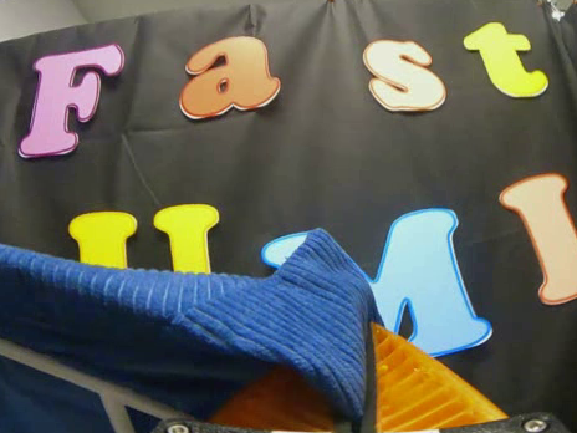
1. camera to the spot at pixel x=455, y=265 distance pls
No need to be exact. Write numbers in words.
sixty-six centimetres
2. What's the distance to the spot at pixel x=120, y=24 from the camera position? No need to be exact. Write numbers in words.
ninety-five centimetres
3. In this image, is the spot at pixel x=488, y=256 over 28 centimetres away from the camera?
yep
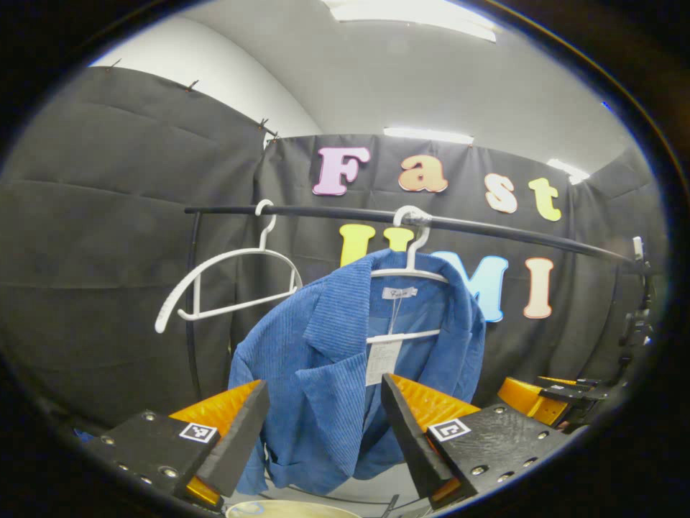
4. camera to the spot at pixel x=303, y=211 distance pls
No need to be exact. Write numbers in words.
thirty-seven centimetres
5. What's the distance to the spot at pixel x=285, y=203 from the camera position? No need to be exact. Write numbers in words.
one hundred twenty-five centimetres
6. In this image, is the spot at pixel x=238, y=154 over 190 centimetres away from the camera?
nope
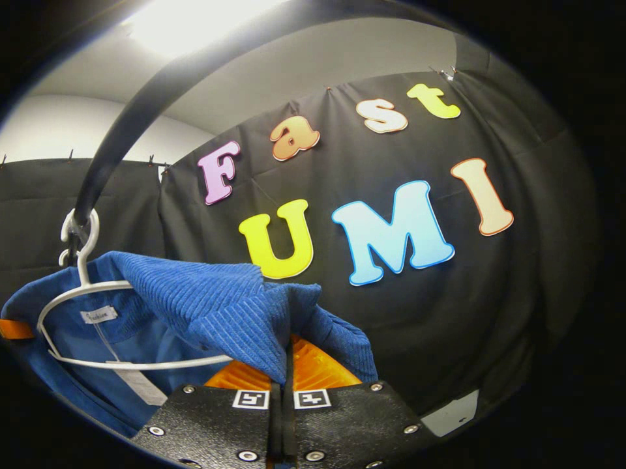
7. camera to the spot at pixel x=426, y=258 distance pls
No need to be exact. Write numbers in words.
sixty centimetres
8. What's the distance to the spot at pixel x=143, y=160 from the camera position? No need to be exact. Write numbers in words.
one hundred twelve centimetres
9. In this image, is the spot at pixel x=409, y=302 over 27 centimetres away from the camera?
yep
